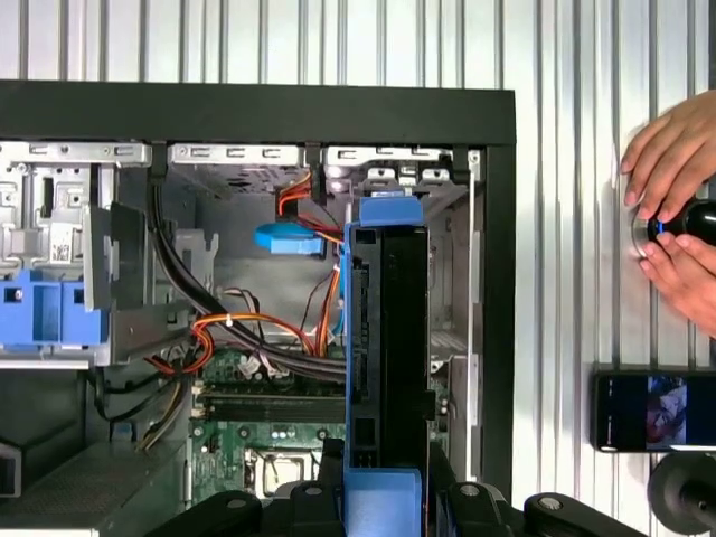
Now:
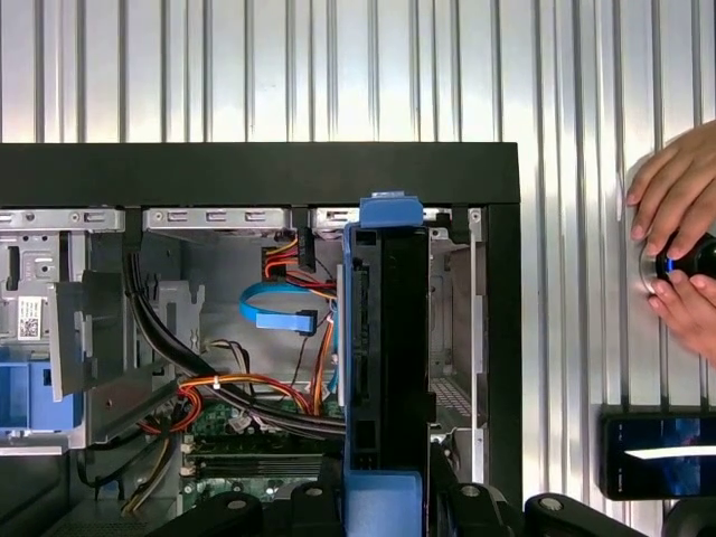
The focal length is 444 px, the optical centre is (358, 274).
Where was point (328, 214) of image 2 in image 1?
[339, 152]
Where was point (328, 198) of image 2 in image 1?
[339, 137]
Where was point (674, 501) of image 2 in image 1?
[660, 455]
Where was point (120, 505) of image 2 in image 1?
[133, 445]
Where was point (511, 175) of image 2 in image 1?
[508, 119]
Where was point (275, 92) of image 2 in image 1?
[288, 58]
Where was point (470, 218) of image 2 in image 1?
[470, 160]
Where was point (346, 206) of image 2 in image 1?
[355, 145]
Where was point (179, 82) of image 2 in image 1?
[196, 47]
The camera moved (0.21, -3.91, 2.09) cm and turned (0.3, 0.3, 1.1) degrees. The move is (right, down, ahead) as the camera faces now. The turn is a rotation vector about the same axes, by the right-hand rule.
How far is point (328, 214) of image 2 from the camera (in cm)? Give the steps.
Same point in image 1: (339, 152)
Lens distortion: small
Corrected for the turn = (339, 152) rotated by (-0.3, -0.3, -1.1) degrees = (334, 155)
Disparity in y = 155 − 214 = -59 px
Pixels from centre = 155 − 274 = -119 px
Depth = (focal length × move down − pixels from centre × move ahead) ÷ disparity = (444 × (-3.91) − (-119) × 2.09) ÷ (-59) = (-1736.04 − (-248.71)) ÷ (-59) = -1487.33 ÷ (-59) = 25.2 cm
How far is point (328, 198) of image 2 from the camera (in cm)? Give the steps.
Same point in image 1: (339, 137)
Lens distortion: small
Corrected for the turn = (339, 137) rotated by (-0.3, -0.3, -1.1) degrees = (334, 140)
Disparity in y = 140 − 198 = -58 px
Pixels from centre = 140 − 274 = -134 px
Depth = (focal length × move down − pixels from centre × move ahead) ÷ disparity = (444 × (-3.91) − (-134) × 2.09) ÷ (-58) = (-1736.04 − (-280.06)) ÷ (-58) = -1455.98 ÷ (-58) = 25.1 cm
